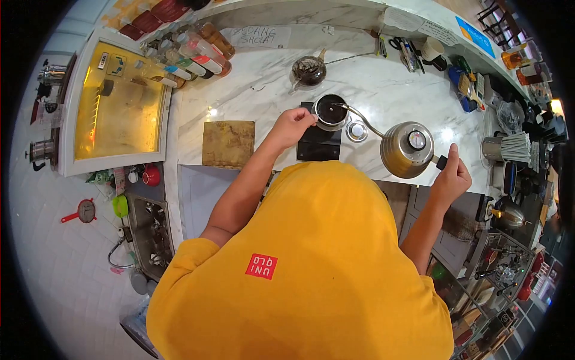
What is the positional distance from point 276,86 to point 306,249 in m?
0.538

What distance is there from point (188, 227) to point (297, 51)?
0.862 m

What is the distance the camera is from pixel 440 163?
253 mm

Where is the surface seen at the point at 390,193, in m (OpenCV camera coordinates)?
(0.756, 0.050, 1.264)

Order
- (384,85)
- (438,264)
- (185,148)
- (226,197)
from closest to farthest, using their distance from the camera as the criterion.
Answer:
(226,197)
(384,85)
(185,148)
(438,264)

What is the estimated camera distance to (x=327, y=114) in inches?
15.73

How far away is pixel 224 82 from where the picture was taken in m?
0.563

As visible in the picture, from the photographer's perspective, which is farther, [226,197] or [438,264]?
[438,264]

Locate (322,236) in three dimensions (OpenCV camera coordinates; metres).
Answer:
(0.038, 0.059, 0.212)

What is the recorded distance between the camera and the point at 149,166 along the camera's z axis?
2.089 ft

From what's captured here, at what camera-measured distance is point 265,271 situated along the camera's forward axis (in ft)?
0.547

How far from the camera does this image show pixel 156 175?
65.1 cm

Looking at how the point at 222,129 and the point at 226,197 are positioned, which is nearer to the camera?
the point at 226,197

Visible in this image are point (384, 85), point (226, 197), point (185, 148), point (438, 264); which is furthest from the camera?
point (438, 264)

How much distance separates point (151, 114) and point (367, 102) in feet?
2.520

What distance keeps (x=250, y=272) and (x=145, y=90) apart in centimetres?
75.6

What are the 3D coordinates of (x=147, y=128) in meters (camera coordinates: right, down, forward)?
(-0.529, -0.214, 0.500)

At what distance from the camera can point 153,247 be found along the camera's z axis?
0.915m

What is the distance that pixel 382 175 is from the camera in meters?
0.553

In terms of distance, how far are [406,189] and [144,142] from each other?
67.35 inches

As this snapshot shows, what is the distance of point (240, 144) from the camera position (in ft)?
1.944

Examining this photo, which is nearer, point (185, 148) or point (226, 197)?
point (226, 197)

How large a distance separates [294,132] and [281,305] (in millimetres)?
322
